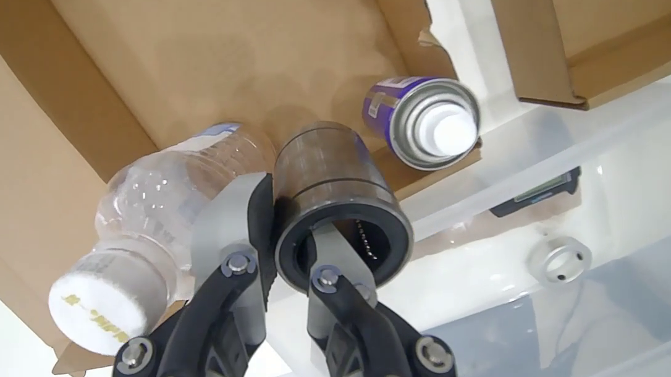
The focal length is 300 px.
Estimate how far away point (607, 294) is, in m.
0.247
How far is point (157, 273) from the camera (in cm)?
9.0
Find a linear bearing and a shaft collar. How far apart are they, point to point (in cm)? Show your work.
Linear bearing: pixel (327, 172), depth ≈ 12.0 cm
Shaft collar: pixel (559, 259), depth ≈ 26.0 cm
Gap across the image ≈ 24.0 cm
Depth gap = 26.0 - 12.0 = 14.0 cm
Distance = sqrt(gap across the image^2 + depth gap^2) = sqrt(24.0^2 + 14.0^2) = 27.8 cm
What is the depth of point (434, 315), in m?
0.302
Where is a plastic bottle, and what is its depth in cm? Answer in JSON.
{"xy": [167, 201], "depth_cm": 11.3}
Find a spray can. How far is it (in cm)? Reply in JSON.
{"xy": [425, 122], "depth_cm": 12.7}
